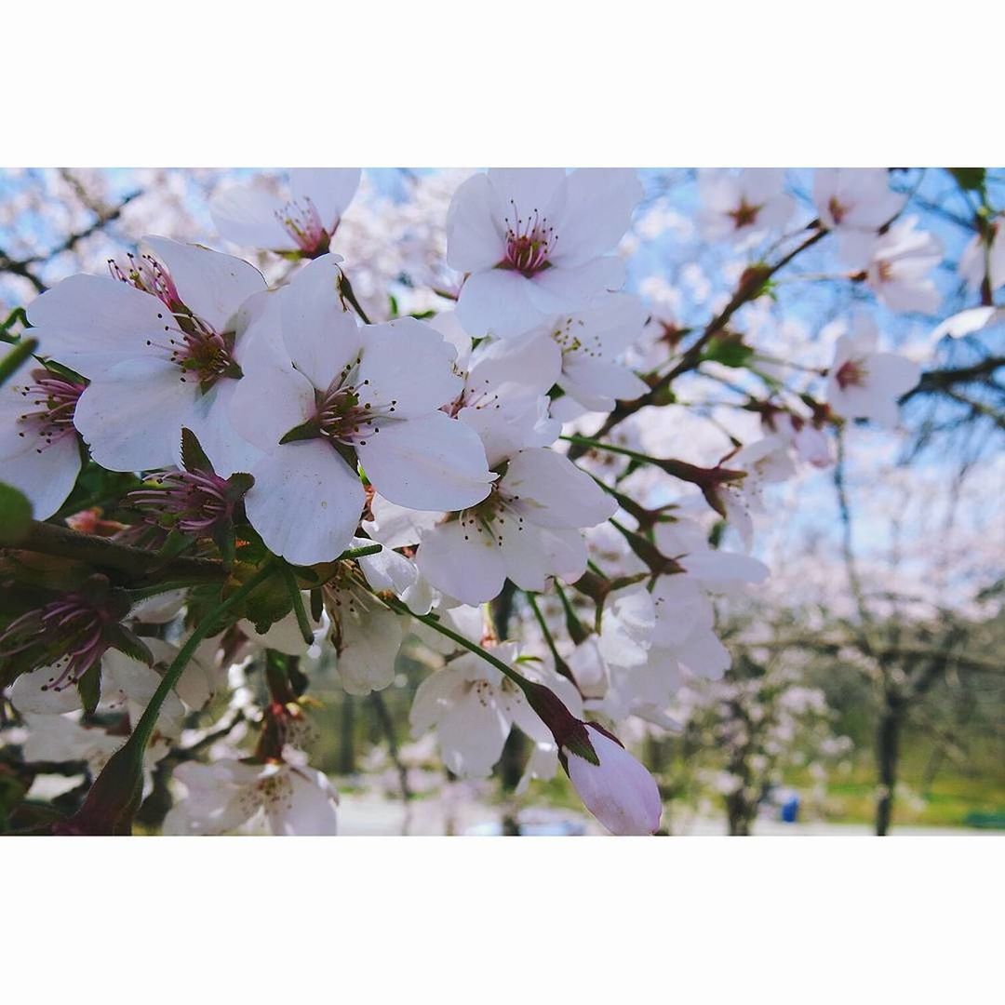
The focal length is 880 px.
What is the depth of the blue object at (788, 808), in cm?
506.8
